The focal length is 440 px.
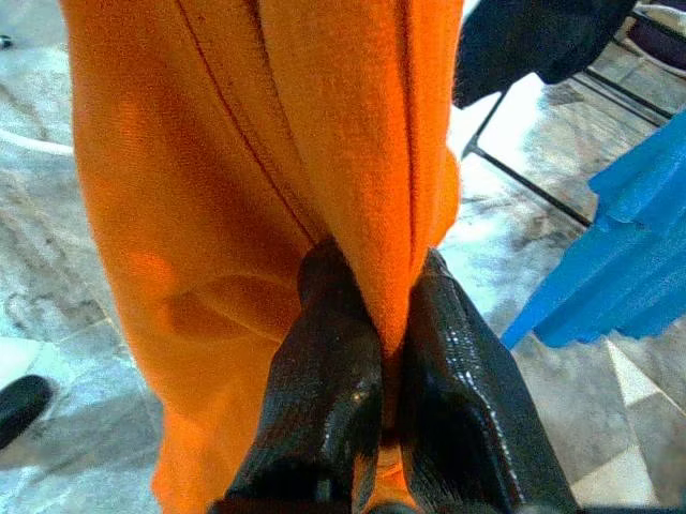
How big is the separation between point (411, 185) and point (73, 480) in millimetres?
724

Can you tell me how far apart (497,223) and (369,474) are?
1016 millimetres

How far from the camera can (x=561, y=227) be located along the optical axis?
1.040 metres

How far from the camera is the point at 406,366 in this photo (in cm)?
6.3

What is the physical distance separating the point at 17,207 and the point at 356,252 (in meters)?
0.972

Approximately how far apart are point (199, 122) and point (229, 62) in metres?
0.017

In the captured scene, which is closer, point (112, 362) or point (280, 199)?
point (280, 199)

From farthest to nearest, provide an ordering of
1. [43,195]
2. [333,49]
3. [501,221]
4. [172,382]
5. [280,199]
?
[501,221] > [43,195] > [172,382] > [280,199] > [333,49]

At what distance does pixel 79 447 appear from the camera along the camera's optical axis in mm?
611

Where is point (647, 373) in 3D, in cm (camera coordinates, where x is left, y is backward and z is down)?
(-60.6, -86.6, 23.9)

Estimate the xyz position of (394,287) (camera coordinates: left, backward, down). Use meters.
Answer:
(-0.007, -0.062, 0.005)

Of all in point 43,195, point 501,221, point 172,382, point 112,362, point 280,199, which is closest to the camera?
point 280,199

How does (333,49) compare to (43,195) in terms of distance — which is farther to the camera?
(43,195)

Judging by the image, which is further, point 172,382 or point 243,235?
point 172,382

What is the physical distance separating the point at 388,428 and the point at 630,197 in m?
0.523

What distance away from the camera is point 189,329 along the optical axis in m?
0.112

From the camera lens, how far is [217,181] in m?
0.088

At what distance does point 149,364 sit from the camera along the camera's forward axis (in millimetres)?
130

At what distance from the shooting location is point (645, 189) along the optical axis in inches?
18.47

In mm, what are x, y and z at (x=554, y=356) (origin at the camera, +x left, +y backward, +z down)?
(-412, -850, 201)

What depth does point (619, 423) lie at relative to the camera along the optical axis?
799mm

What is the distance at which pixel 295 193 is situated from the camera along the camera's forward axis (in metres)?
0.082

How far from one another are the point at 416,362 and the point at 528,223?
106.2 centimetres
